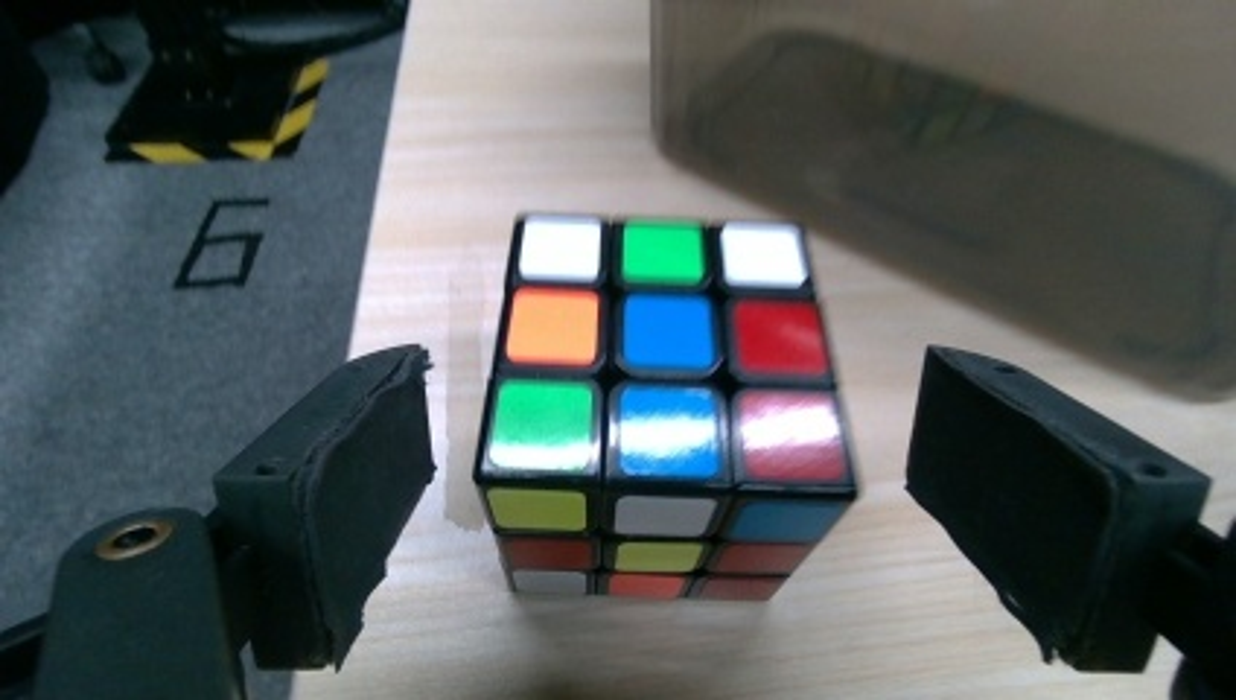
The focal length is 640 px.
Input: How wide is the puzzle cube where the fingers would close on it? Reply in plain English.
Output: The true width of the puzzle cube is 5.5 centimetres.
